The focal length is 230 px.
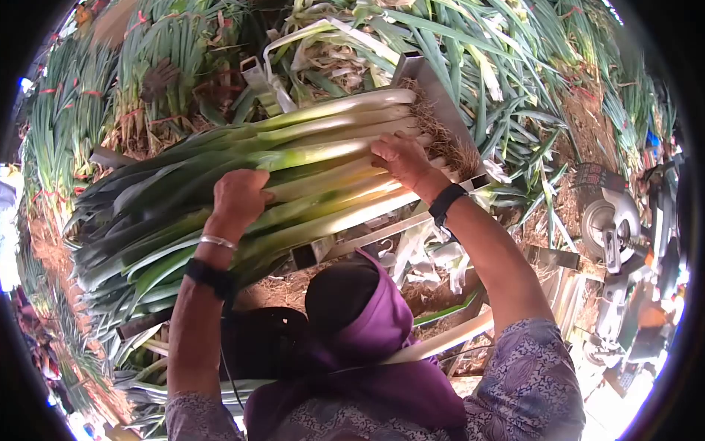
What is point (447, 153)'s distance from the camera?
40.4 cm

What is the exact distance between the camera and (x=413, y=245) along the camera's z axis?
2.125 ft

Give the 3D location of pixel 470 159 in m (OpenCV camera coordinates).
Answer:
(0.209, -0.107, 0.355)

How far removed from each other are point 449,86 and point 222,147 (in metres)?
0.638

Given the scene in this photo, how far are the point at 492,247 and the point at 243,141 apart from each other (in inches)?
17.01

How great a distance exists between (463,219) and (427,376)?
20.7 centimetres

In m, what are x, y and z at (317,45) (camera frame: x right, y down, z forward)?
(-0.114, -0.594, 0.606)

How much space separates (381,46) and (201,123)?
632 mm

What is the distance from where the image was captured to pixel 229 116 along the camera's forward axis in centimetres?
65.0

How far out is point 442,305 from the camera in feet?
2.299

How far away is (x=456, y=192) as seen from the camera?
30.2 cm

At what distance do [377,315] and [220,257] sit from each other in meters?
0.199

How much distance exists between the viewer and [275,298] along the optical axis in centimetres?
67.6

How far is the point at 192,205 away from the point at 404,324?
0.379m

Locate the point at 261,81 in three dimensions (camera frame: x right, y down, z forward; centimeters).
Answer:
(-13.6, -20.9, 27.8)

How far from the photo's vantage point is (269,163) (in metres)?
0.359

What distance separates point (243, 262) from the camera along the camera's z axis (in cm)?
32.0

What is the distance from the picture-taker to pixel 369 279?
26.7 cm
